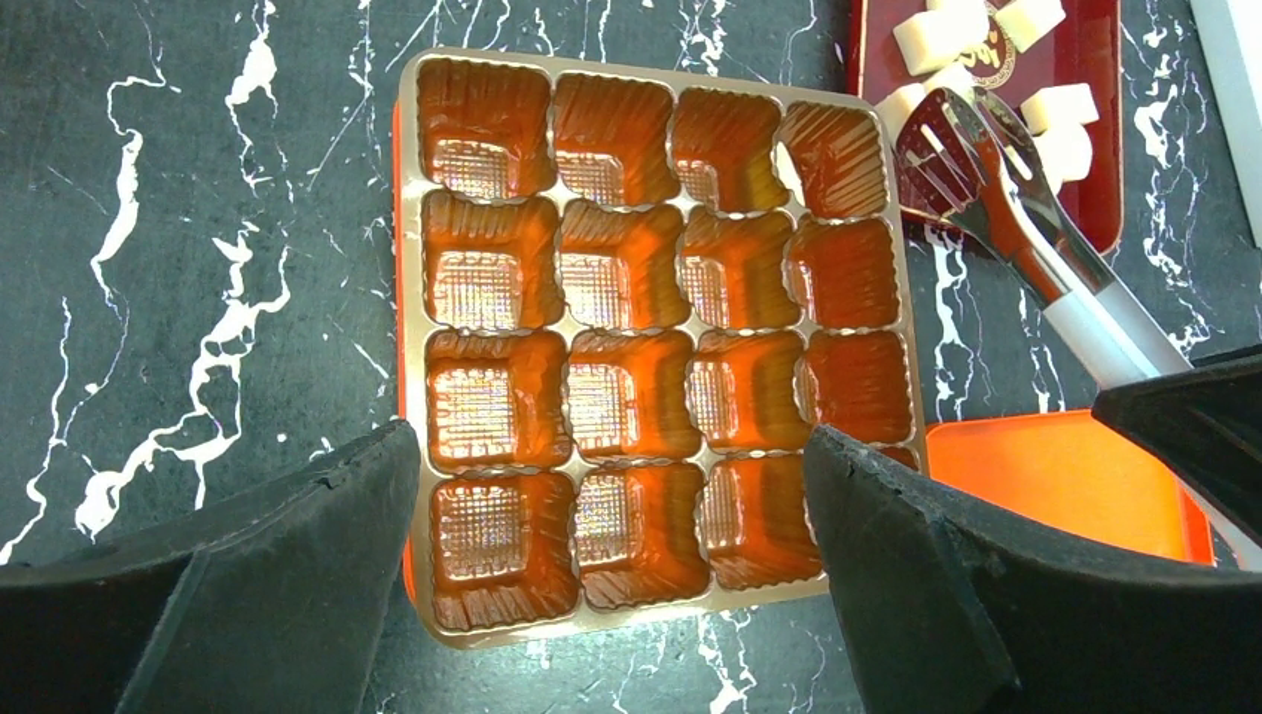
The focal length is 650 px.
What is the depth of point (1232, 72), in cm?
39.6
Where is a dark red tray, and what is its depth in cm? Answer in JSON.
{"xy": [1075, 55], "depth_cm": 36.7}
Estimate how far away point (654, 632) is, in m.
0.259
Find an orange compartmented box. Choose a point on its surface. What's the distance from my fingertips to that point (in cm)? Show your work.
Where the fingertips would meet: pixel (608, 440), depth ≈ 14.9 cm
Orange compartmented box: pixel (655, 304), depth ≈ 24.6 cm
Forward = object depth − fingertip depth = 24.6 − 14.9 = 9.7 cm
Right of the fingertips ≈ 1.6 cm
Down from the fingertips ≈ -4.0 cm
Total distance = √(forward² + right² + down²) = √(9.7² + 1.6² + (-4.0)²) = 10.6 cm
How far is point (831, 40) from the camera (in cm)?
32.2
